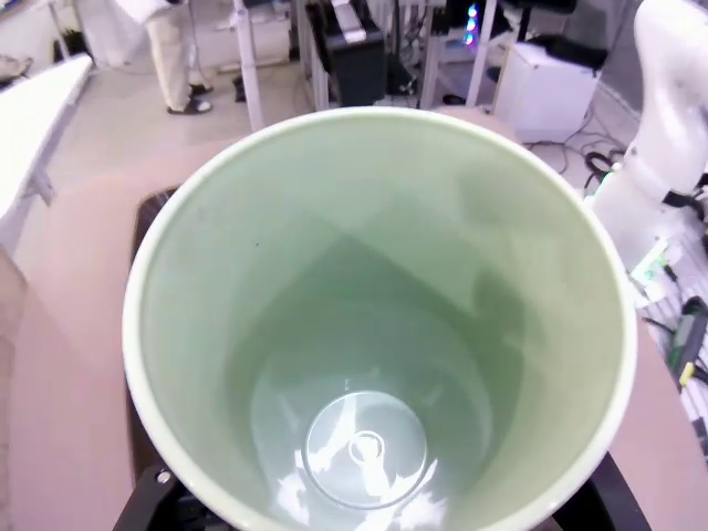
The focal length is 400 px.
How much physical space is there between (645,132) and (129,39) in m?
3.633

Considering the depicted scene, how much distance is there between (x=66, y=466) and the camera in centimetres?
22.9

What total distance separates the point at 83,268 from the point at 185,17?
6.473 ft

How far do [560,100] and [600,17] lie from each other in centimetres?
168.6

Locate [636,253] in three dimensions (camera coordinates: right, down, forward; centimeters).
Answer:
(41.3, -2.7, 48.3)

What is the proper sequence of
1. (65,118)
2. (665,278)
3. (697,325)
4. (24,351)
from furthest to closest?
(65,118) > (665,278) > (697,325) > (24,351)

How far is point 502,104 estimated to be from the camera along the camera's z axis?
191.0 centimetres

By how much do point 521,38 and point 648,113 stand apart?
7.404 ft

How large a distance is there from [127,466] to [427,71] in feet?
6.572

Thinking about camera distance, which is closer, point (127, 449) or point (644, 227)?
point (127, 449)

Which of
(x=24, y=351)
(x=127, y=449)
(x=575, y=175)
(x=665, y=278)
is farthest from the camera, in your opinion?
(x=575, y=175)

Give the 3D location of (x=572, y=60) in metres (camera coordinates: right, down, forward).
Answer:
(1.094, -1.055, 1.596)

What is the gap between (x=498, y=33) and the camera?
6.929ft

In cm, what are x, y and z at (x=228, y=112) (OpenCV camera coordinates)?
(-71.2, -91.5, 210.5)

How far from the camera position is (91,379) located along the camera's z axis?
0.273 meters

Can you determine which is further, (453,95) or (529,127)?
(453,95)

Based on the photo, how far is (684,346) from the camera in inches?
16.10

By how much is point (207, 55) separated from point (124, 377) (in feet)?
9.729

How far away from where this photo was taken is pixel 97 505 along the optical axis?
8.53 inches

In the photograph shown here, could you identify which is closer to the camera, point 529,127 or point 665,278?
point 665,278

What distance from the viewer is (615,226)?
493 mm

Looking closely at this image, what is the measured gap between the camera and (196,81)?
2308 mm

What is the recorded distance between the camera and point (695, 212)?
0.624 meters
